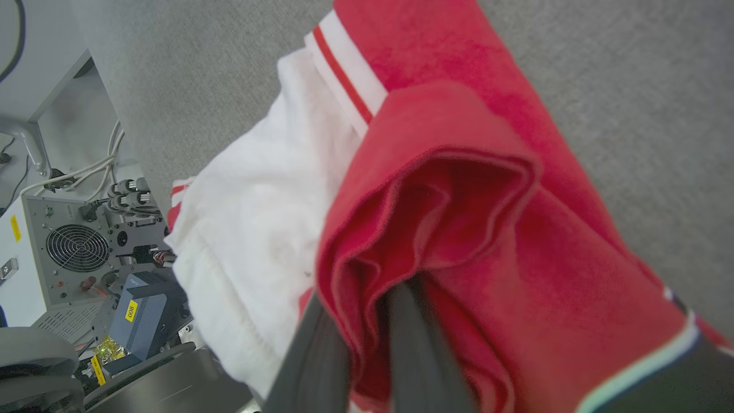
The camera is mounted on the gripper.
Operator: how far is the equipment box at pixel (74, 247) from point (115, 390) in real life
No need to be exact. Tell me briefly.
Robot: About 53 cm apart.
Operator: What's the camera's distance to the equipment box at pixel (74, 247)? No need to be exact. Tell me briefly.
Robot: Depth: 59 cm.
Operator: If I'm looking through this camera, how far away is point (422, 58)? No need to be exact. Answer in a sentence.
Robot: The depth is 10 cm.
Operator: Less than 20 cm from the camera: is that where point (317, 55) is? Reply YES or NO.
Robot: YES
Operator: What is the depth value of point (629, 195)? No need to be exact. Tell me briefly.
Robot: Maybe 9 cm.
